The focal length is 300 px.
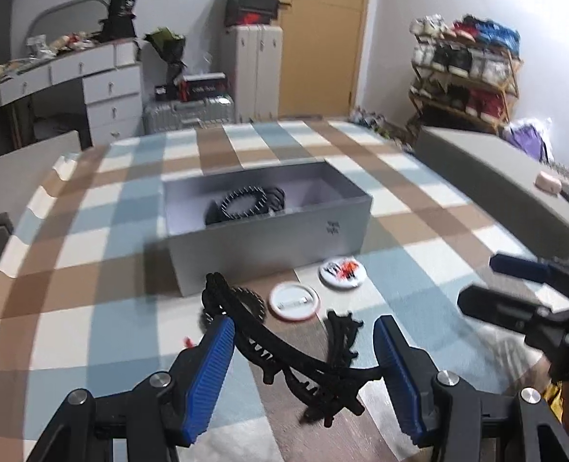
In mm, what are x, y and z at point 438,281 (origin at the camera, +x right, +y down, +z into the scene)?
(155, 49, 267)

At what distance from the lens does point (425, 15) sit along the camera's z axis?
5.004 feet

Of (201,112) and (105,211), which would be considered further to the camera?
(201,112)

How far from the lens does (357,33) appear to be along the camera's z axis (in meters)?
2.086

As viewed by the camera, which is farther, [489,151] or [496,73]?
[496,73]

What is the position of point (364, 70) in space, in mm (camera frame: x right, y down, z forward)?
(683, -1436, 2297)

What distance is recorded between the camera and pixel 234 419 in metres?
0.157

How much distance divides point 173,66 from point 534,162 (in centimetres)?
195.4

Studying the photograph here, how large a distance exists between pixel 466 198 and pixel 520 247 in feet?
0.430

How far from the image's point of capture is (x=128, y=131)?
150.1cm

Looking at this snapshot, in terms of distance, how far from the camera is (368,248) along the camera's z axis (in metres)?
0.305

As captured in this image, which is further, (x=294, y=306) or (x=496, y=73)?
(x=496, y=73)

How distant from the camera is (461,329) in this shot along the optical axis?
21.6 cm

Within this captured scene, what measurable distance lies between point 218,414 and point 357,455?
0.091 meters

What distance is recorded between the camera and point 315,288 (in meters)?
0.256

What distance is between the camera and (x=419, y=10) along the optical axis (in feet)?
5.098

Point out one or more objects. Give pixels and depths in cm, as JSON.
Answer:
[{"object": "open grey box", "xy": [270, 237], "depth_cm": 24.0}, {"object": "black toothed headband", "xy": [303, 370], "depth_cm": 11.0}]

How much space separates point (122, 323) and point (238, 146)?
1.305 ft
